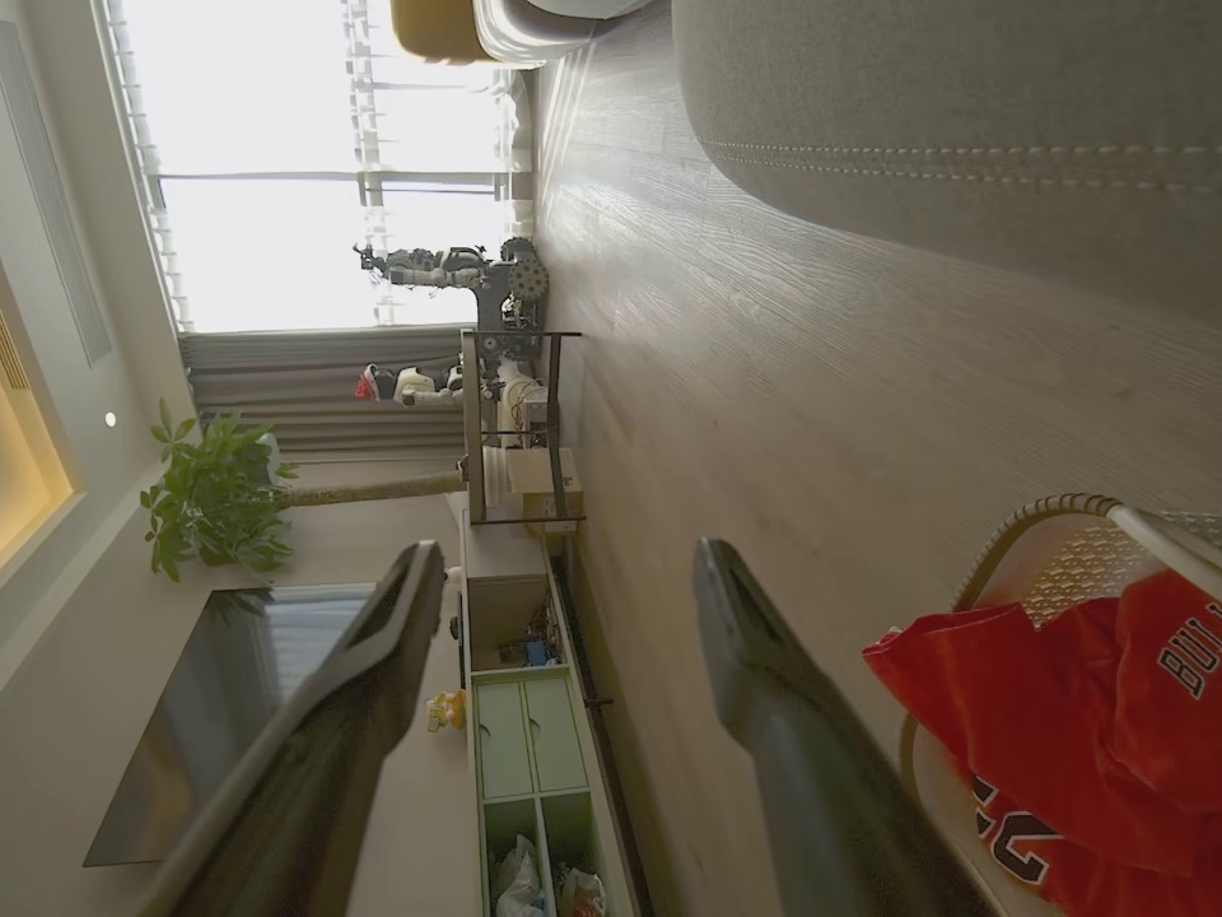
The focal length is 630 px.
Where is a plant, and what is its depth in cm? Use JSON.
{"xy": [213, 498], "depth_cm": 352.4}
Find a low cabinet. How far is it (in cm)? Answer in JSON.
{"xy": [526, 750], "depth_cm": 178.0}
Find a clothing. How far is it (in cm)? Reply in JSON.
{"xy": [1151, 727], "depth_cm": 32.8}
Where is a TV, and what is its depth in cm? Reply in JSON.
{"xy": [232, 689], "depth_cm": 261.9}
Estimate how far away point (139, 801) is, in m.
2.206
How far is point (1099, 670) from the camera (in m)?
0.365
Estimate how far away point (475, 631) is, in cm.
248.6
